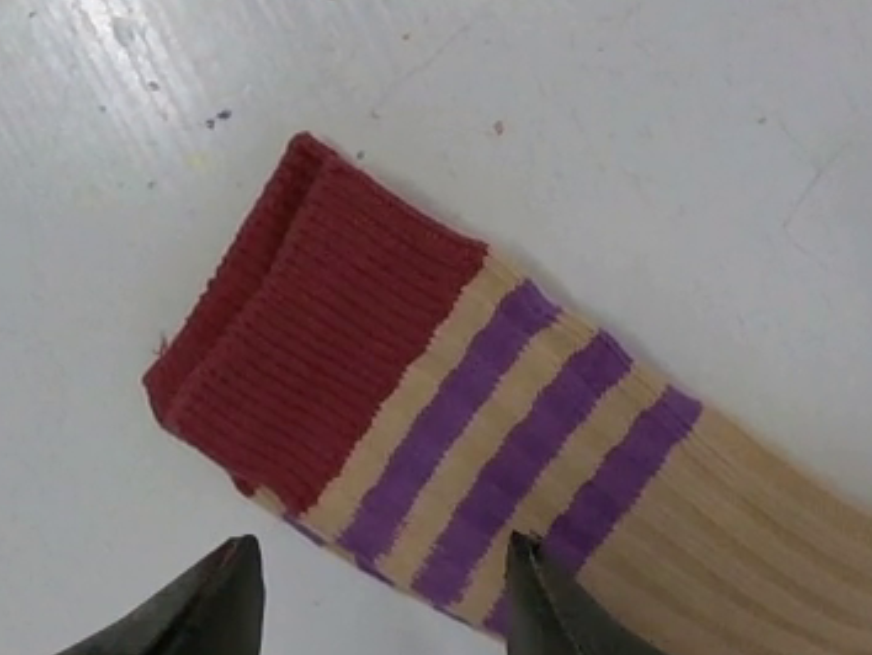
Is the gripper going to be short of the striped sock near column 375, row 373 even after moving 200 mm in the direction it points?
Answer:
No.
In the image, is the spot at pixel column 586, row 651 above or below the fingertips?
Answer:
Below.
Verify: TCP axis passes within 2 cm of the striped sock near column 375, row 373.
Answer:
No.
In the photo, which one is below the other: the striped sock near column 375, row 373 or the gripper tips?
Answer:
The gripper tips.
